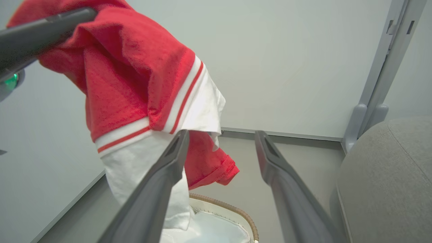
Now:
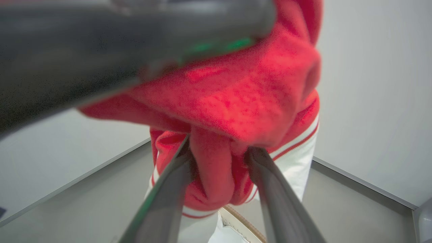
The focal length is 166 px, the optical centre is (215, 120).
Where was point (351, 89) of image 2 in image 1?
[260, 67]
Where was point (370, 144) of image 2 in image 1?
[291, 103]
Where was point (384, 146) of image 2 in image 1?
[300, 101]
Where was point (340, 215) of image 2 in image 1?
[293, 166]
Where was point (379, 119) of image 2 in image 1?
[288, 82]
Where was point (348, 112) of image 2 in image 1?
[266, 84]
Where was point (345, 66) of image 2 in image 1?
[249, 51]
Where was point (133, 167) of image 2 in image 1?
[100, 204]
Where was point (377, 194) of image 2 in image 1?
[316, 140]
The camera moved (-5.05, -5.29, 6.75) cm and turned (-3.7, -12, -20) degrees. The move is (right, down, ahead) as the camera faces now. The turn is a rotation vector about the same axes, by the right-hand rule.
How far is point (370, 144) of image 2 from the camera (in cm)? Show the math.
Match in image 1: (291, 103)
Lens distortion: too large to triangulate
Depth ≈ 50.3 cm
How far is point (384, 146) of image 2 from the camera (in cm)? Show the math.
Match in image 1: (300, 101)
Lens distortion: too large to triangulate
Depth ≈ 48.1 cm
